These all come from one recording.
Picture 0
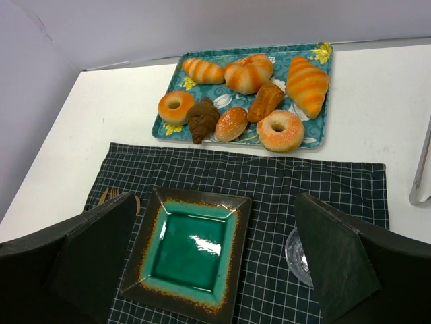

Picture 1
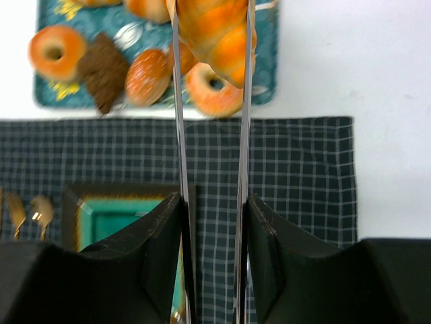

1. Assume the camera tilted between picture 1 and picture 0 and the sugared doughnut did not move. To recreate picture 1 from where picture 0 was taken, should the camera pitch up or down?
down
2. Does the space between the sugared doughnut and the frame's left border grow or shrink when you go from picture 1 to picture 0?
grow
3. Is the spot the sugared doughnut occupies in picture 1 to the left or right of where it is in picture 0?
left
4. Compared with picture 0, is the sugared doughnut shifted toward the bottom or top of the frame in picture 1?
top
